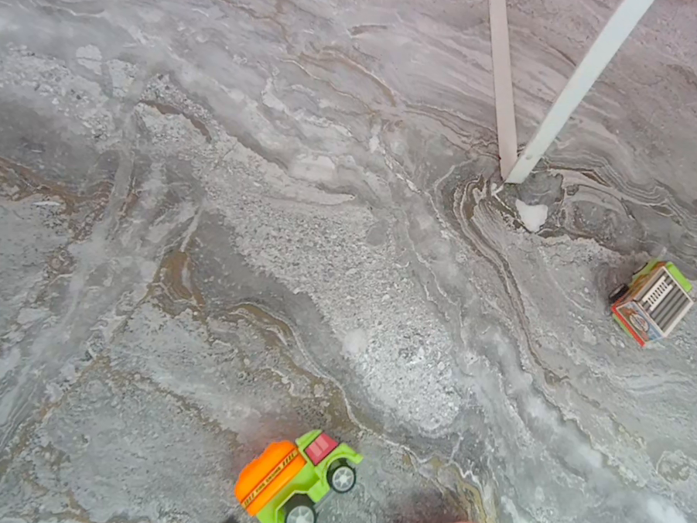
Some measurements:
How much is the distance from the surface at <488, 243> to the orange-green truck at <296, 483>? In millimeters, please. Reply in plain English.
approx 155 mm
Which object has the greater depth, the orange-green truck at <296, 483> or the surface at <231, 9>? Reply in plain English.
The surface at <231, 9>, it's more distant.
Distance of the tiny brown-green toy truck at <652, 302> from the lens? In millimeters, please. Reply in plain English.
Roughly 252 mm.
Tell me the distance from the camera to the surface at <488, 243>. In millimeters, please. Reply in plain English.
Approximately 295 mm.
